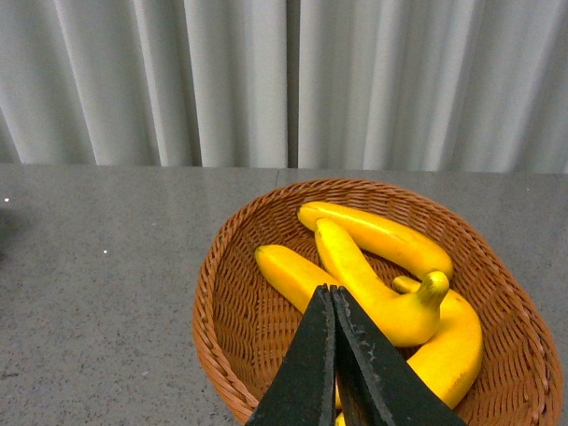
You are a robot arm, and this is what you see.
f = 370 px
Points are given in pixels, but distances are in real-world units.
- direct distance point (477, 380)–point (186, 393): 21.7 centimetres
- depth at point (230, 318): 30.5 centimetres
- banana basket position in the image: (222, 303)
